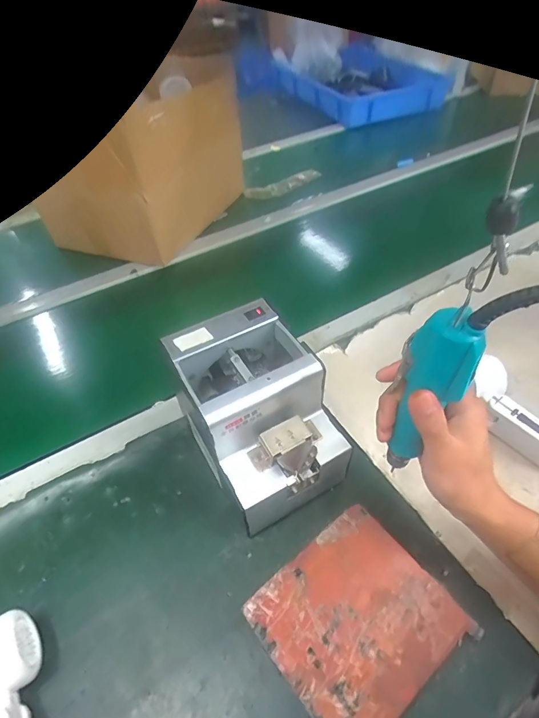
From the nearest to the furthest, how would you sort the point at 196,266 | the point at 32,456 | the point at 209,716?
the point at 209,716 < the point at 32,456 < the point at 196,266

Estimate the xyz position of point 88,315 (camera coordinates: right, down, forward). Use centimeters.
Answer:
(-34.3, -8.2, 76.0)

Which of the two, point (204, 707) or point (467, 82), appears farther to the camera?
point (467, 82)

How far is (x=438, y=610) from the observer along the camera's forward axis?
33.6 centimetres

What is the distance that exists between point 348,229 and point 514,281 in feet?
1.696

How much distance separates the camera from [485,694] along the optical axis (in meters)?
0.332

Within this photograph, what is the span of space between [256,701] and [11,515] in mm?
313

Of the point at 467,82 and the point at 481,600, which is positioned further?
the point at 467,82

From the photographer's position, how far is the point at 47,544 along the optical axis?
42.2 centimetres

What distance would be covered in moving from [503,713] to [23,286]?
3.105ft

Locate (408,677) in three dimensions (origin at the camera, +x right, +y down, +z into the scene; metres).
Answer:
(0.106, 0.243, 0.306)

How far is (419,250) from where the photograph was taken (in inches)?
41.24

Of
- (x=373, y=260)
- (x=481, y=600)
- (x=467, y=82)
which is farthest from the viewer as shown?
(x=467, y=82)

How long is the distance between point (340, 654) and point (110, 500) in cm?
27.9

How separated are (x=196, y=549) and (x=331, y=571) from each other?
5.57 inches

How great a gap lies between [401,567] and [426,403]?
0.168m

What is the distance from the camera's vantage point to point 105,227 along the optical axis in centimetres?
76.5

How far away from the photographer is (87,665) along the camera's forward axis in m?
0.353

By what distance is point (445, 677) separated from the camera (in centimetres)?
34.3

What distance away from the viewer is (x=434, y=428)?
299 millimetres

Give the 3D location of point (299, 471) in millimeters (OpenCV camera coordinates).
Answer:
(29, 108, 389)

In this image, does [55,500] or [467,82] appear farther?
[467,82]

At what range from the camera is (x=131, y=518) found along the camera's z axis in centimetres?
43.9
